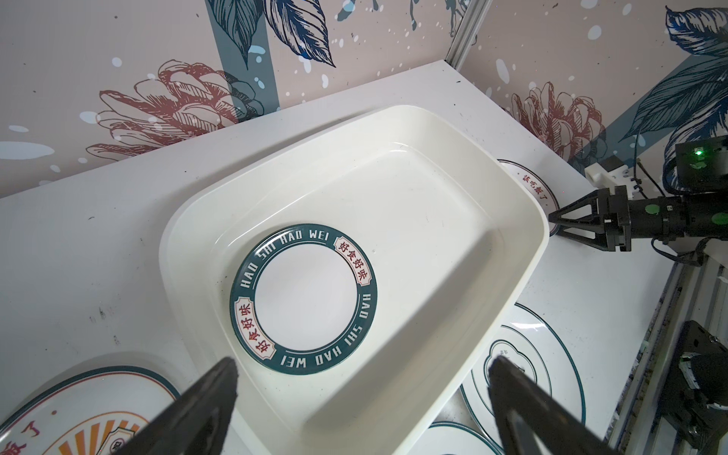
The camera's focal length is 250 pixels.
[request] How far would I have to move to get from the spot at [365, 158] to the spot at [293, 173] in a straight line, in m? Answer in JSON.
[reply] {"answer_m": 0.149}
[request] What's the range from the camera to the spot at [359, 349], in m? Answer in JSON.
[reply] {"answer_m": 0.326}
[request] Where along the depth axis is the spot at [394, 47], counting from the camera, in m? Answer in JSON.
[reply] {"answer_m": 0.624}
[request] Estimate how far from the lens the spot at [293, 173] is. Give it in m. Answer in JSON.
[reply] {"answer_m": 0.385}
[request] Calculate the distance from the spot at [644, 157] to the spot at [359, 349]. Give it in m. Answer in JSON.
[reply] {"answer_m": 0.718}
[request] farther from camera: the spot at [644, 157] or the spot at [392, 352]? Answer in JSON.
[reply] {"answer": "spot at [644, 157]"}
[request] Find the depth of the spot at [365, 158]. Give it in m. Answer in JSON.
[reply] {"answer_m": 0.477}
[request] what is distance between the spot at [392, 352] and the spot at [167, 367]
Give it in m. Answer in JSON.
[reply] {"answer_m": 0.260}
